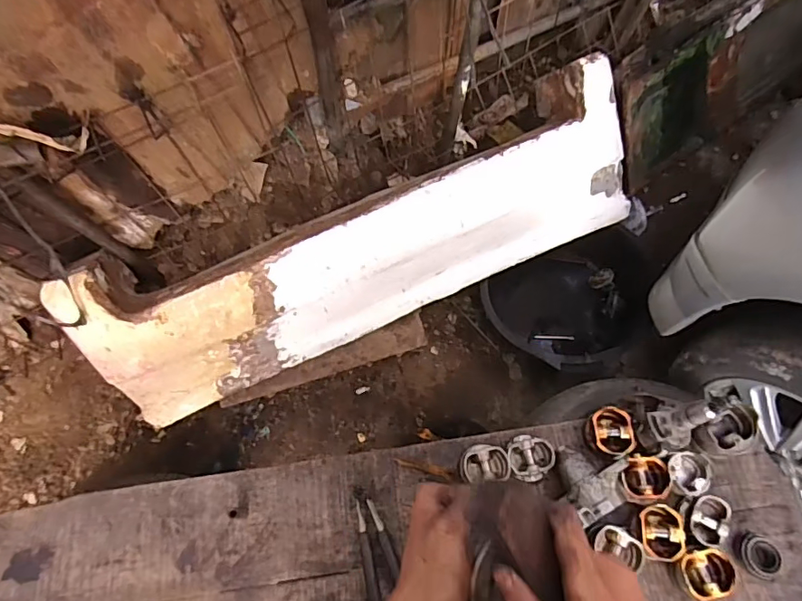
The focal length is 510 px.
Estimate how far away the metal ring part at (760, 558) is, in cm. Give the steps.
Edges: (760, 535), (760, 578)
Physical size ≈ 6.4 cm
Size in the image = 578 − 535 = 43 px
Distance from the camera = focal length × physical size ÷ size in the image = 510 × 6.4 ÷ 43 = 75.9 cm
